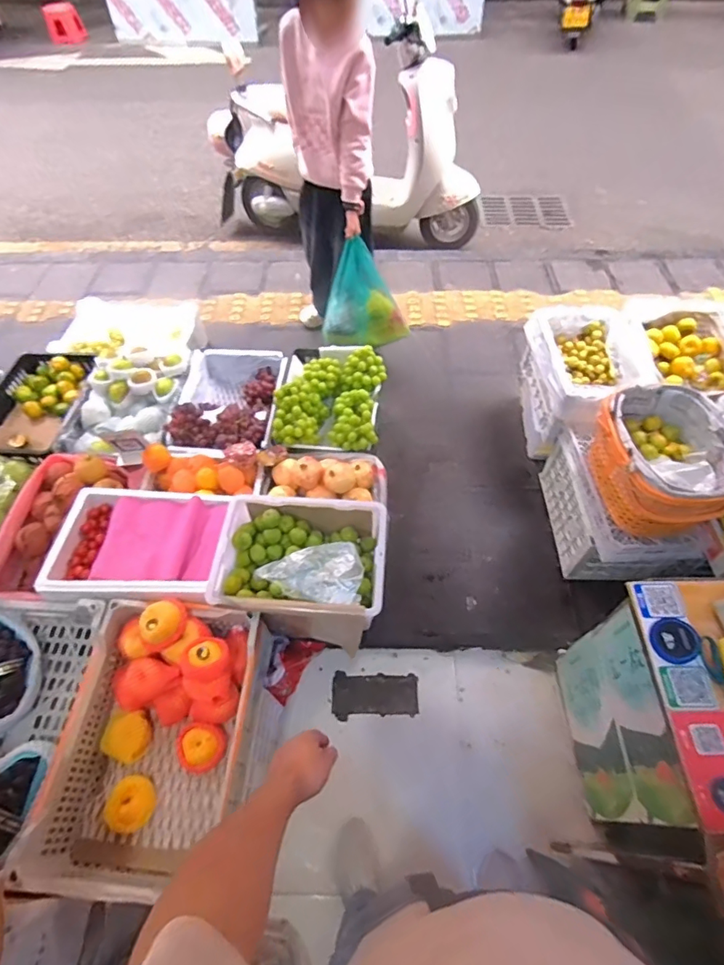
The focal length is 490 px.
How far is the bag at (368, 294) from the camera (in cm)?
185.4
